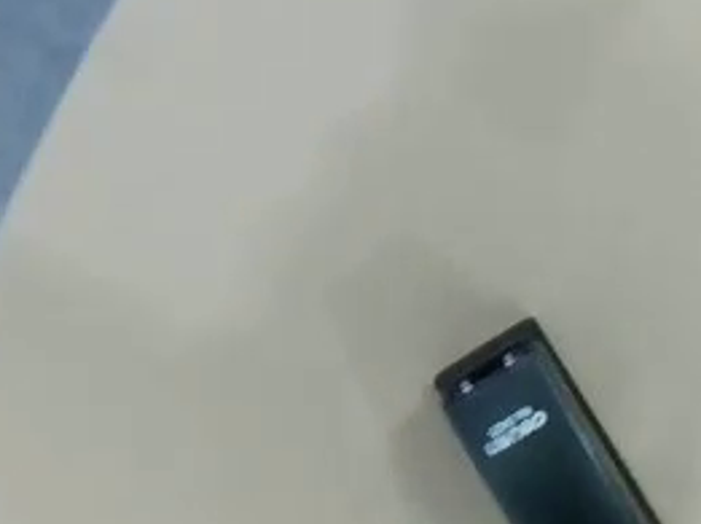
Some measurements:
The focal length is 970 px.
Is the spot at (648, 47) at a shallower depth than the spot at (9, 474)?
yes
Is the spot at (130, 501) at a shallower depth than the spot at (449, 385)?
no
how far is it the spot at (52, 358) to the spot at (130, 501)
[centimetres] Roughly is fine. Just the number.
5
